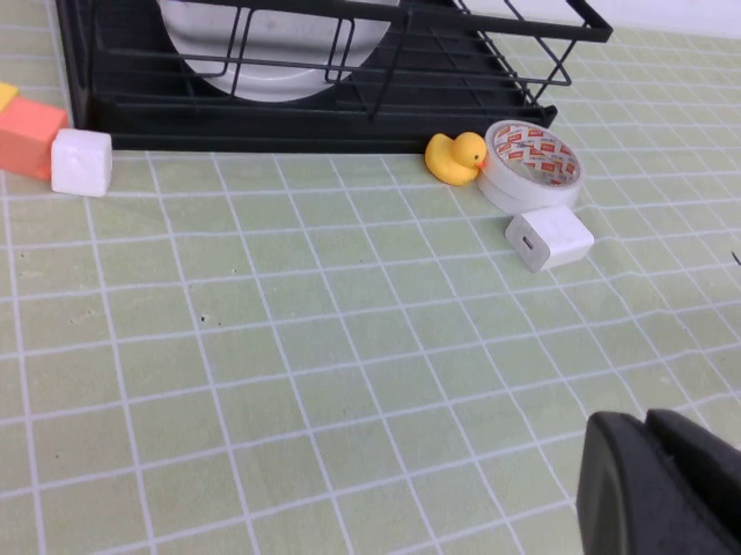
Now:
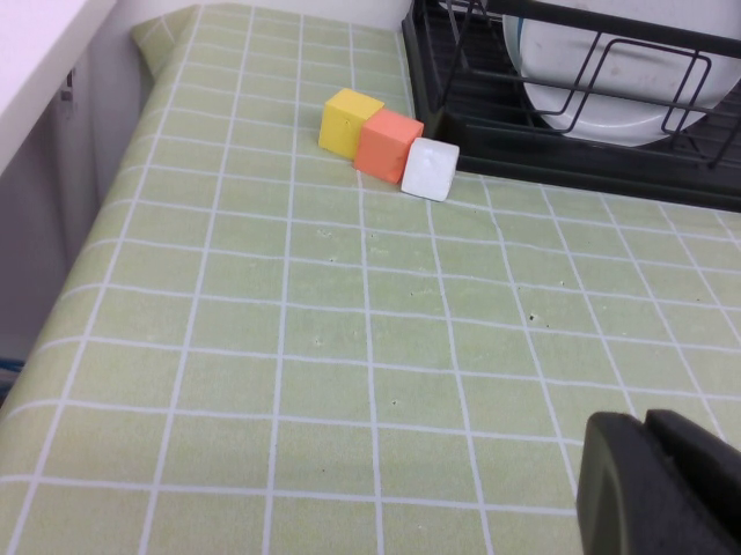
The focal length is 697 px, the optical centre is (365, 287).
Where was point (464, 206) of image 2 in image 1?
[129, 196]
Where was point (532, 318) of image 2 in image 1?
[203, 319]
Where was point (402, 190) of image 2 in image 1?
[53, 190]
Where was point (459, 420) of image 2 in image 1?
[127, 456]
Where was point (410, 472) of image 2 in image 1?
[77, 529]
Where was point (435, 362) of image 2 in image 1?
[101, 396]
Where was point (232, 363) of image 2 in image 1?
out of view
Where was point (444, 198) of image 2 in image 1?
[103, 192]
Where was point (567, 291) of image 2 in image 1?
[239, 279]
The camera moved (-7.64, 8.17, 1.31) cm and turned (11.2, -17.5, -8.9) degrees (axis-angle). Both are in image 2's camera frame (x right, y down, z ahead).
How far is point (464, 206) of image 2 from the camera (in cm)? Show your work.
In image 1: (129, 196)
Lens distortion: small
With the camera's turn undone = (129, 196) rotated by (-11.2, 17.5, 8.9) degrees = (357, 317)
Disparity in y = 317 − 206 = 111 px
Pixels from centre = 317 − 287 = 30 px
Depth = (focal length × move down − pixels from centre × move ahead) / disparity = (697 × 8.17 − 30 × 1.31) / 111 = (5694.49 − 39.3) / 111 = 5655.19 / 111 = 50.9 cm
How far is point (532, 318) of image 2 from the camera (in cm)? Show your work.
In image 1: (203, 319)
Lens distortion: small
With the camera's turn undone = (203, 319) rotated by (-11.2, 17.5, 8.9) degrees = (404, 447)
Disparity in y = 447 − 318 = 129 px
Pixels from centre = 447 − 287 = 160 px
Depth = (focal length × move down − pixels from centre × move ahead) / disparity = (697 × 8.17 − 160 × 1.31) / 129 = (5694.49 − 209.6) / 129 = 5484.89 / 129 = 42.5 cm
